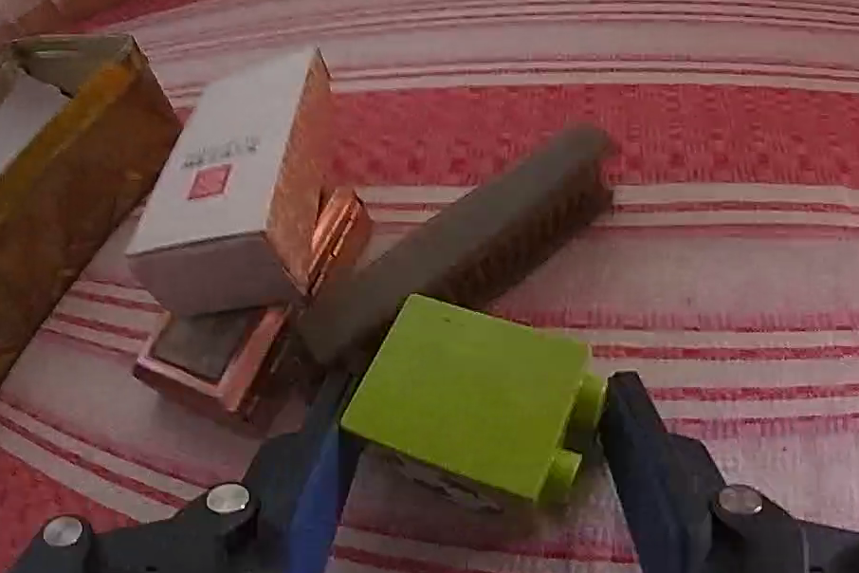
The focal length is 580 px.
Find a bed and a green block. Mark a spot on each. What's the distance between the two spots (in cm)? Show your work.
Bed: at (852, 153), depth ≈ 16.1 cm
Green block: at (464, 380), depth ≈ 10.4 cm
Difference across the image ≈ 13.6 cm
Depth difference = 16.1 - 10.4 = 5.7 cm
Straight-line distance = √(difference across the image² + depth difference²) = √(13.6² + 5.7²) = 14.7 cm
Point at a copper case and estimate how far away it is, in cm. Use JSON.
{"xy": [227, 361], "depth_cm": 13.0}
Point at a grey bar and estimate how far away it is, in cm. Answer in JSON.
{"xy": [473, 229], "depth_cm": 13.3}
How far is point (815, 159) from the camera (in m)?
0.16
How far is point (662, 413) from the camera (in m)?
0.12
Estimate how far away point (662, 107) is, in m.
0.19
